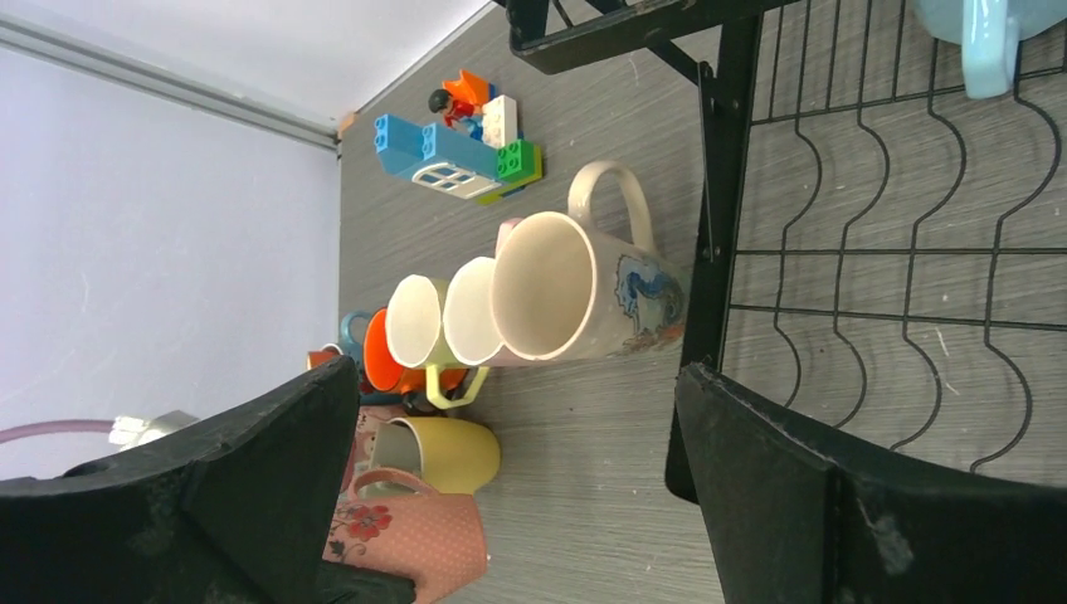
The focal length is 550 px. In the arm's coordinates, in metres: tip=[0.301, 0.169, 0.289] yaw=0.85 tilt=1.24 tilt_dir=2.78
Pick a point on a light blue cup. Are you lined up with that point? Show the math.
Light blue cup: at (987, 25)
Spot straight below the gripper: (832, 402)
Gap right in the image ≈ 0.105 m
Gap up in the image ≈ 0.155 m
Image right, in the arm's axes = (cos(yaw), sin(yaw)) = (cos(0.85), sin(0.85)) = (0.660, 0.751)
Image up, in the arm's axes = (-sin(yaw), cos(yaw)) = (-0.751, 0.660)
Move = gap right × image right + gap up × image up = 0.105 × (0.660, 0.751) + 0.155 × (-0.751, 0.660) = (-0.047, 0.181) m
New position = tip + move = (0.301, 0.169) + (-0.047, 0.181) = (0.254, 0.350) m
Length of the move = √((-0.047)² + 0.181²) = 0.187 m
Lined up (within 0.02 m)? 0.187 ≥ 0.02, so no
